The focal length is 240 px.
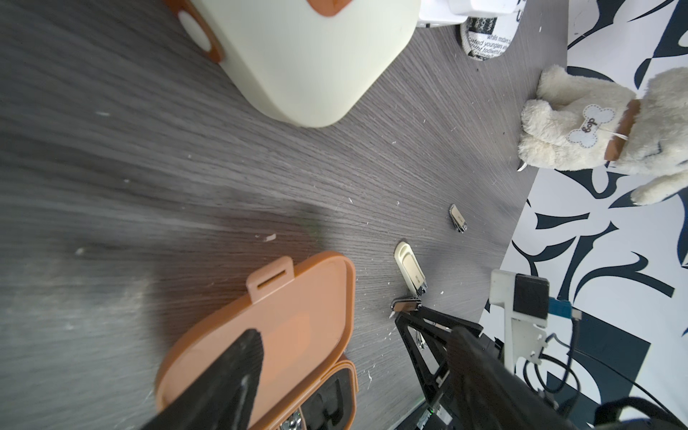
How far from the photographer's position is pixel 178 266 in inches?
4.28

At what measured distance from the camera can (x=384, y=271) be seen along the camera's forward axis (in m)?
0.234

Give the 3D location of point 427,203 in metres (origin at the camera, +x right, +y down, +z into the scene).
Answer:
(0.082, -0.004, 0.256)

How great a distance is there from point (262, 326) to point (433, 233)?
224 millimetres

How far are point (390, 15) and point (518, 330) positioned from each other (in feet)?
0.843

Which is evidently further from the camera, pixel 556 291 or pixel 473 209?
pixel 556 291

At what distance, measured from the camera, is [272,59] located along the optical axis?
8.5cm

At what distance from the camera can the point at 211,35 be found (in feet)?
0.252

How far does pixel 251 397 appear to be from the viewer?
0.088 metres

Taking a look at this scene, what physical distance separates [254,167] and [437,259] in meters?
0.272

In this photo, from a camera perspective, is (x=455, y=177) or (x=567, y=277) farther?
(x=567, y=277)

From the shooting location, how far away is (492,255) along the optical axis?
1.796 feet

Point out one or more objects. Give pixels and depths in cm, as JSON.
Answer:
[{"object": "shut cream case", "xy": [309, 63], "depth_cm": 9.4}]

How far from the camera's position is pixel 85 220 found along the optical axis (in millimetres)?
84

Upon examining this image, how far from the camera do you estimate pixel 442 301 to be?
38.6 cm

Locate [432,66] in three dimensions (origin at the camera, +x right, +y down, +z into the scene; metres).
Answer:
(0.067, -0.107, 0.196)

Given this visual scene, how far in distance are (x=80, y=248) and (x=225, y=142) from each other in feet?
0.201

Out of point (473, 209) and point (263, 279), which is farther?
point (473, 209)
